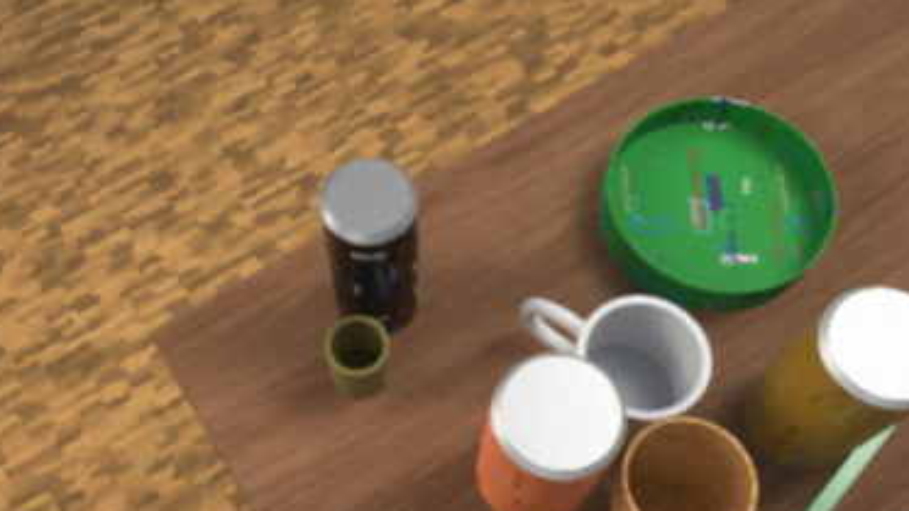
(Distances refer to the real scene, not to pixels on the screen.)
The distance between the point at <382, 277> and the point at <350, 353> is 9.1 centimeters.
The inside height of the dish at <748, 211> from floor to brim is 2.5 centimeters.
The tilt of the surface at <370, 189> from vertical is 90°.
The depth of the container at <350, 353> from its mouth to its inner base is 4.4 centimeters.
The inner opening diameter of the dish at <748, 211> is 14.1 centimeters.
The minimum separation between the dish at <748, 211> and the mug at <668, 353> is 3.5 centimeters.
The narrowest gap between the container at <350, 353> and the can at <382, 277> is 0.5 centimeters.
